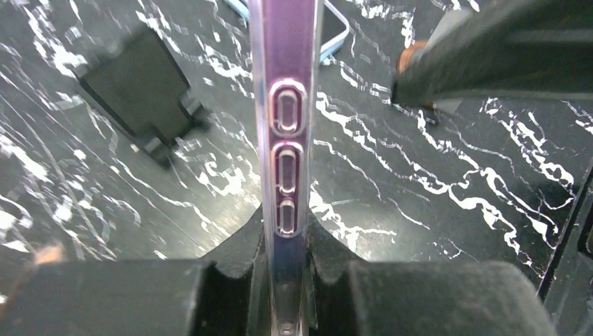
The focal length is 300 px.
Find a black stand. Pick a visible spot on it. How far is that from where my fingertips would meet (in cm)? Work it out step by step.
Where the fingertips would meet: pixel (286, 207), depth ≈ 14.9 cm
Black stand: pixel (134, 87), depth ≈ 23.5 cm
Forward = object depth - fingertip depth = 23.5 - 14.9 = 8.6 cm
Right of the fingertips ≈ -12.0 cm
Down from the fingertips ≈ -8.3 cm
Total distance = sqrt(forward^2 + right^2 + down^2) = sqrt(8.6^2 + (-12.0)^2 + (-8.3)^2) = 16.9 cm
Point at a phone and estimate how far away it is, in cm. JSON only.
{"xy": [336, 26], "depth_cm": 36.5}
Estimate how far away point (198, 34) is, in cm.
34.0
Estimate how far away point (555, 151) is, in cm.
37.0
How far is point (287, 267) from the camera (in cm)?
7.9
